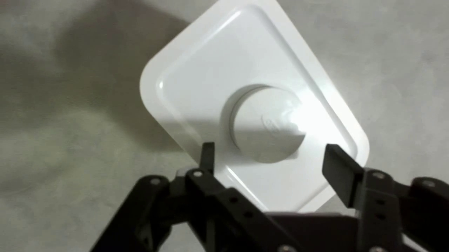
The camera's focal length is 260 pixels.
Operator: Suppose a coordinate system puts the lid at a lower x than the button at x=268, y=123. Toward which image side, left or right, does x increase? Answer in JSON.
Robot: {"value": "right"}
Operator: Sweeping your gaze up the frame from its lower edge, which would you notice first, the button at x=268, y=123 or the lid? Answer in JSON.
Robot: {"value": "the button"}
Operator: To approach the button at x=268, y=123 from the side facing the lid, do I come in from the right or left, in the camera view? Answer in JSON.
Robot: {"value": "left"}
